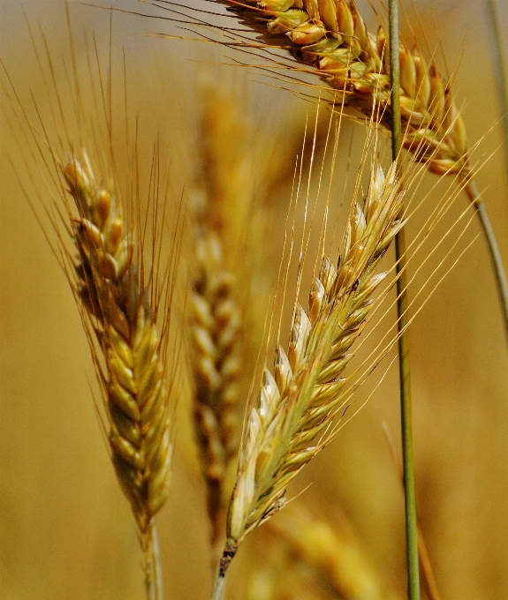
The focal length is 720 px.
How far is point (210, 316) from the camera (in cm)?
18.3
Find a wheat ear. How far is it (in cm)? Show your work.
Pixel: (215, 363)
Edges: (204, 207), (215, 543)
Size in the image = √((215 - 204)² + (543 - 207)²) = 336 px
Physical size ≈ 8.5 cm
Depth = focal length · physical size / size in the image = 720 · 8.5 / 336 = 18.2 cm
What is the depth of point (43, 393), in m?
0.220
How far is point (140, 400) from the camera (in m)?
0.150
